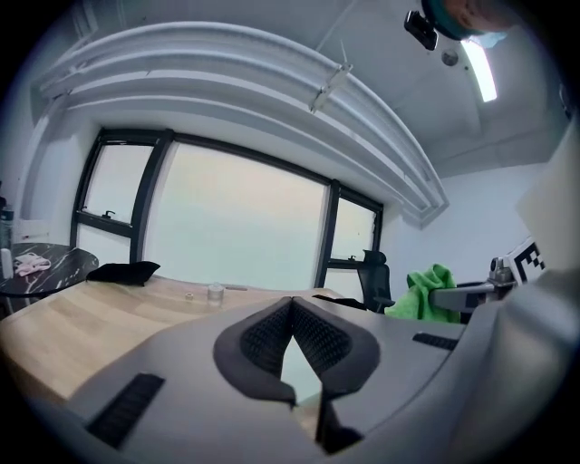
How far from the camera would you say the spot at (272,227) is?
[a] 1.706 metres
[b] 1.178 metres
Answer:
[b]
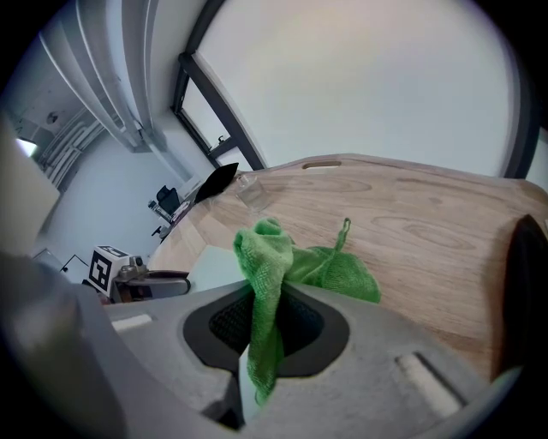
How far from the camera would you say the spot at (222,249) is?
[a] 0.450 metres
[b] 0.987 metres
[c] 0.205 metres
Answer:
[c]
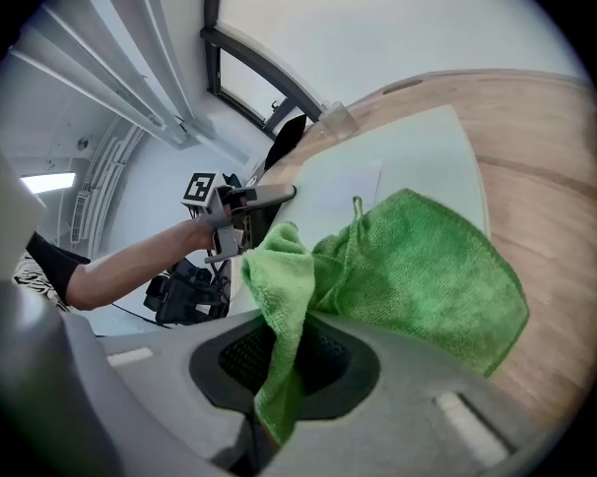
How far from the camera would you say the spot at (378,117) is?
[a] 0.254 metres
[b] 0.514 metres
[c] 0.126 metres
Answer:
[a]
